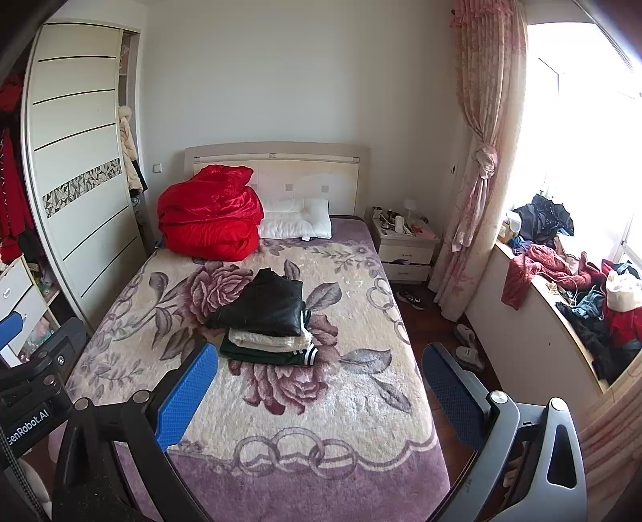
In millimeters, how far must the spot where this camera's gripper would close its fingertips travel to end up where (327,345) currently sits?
998

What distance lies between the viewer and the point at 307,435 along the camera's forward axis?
2.390ft

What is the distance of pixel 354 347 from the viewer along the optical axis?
1076 mm

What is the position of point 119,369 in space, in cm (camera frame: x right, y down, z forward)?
(-90.4, 46.4, 78.0)

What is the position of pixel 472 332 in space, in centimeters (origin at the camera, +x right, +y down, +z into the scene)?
(129.4, 54.8, 175.2)

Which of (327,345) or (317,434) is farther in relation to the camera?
(327,345)

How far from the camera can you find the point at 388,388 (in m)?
0.907

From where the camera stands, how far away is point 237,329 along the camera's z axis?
97.5 centimetres

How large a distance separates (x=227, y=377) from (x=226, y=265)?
758 millimetres

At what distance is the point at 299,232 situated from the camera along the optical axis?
1752 mm

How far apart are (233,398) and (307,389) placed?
0.292 metres

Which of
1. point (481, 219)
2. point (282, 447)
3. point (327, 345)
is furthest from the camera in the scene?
point (481, 219)

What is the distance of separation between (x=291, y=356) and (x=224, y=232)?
86.8 centimetres

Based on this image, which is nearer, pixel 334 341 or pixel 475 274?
pixel 334 341

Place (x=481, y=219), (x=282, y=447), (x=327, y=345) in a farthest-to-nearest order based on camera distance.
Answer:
(x=481, y=219) > (x=327, y=345) > (x=282, y=447)

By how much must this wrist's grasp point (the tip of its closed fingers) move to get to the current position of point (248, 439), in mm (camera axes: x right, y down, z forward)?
(-243, 564, 557)

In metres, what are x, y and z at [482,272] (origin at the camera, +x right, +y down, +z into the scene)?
(1.306, 0.038, 1.672)

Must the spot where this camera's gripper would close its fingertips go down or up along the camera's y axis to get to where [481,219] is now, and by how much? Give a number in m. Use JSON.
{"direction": "up", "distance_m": 0.393}

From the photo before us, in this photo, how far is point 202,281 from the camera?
4.334ft

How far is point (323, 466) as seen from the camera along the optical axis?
629 millimetres

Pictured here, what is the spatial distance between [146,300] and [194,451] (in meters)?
0.885

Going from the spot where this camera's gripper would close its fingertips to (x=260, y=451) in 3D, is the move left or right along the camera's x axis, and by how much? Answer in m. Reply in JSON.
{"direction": "left", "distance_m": 0.198}

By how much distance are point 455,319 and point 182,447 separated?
86.81 inches

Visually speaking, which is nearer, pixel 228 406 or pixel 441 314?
pixel 228 406

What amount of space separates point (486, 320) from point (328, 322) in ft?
4.485

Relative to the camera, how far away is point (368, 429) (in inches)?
29.73

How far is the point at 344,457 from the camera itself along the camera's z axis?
2.168 feet
